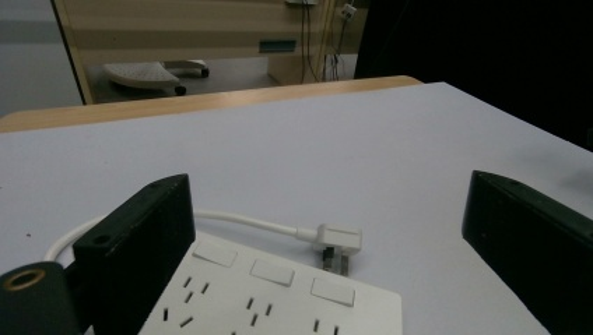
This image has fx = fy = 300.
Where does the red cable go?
The cable on the table is white, not red, and it runs to the plug next to the sockets.

Is the plug at (337, 242) more distant from the camera than 7 inches? (Y/N)
Y.

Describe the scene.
A white power strip with its cable and plug sits on a pale tabletop, between two dark gripper fingers. Behind the table are a wooden panel, some hanging cables and part of a white wheeled base on the floor.

Is the spot at pixel (269, 49) in excess of 30 inches from the lens? (Y/N)
Y.

So which is further, the spot at pixel (505, 261) or the spot at pixel (327, 284)?
spot at pixel (327, 284)

Could you estimate how far the power strip at (280, 299) is from the camera in inches? Digits only.
7.9

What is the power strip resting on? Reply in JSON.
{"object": "power strip", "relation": "on", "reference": "table"}

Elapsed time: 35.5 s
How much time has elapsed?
The elapsed time is 35.5 s.

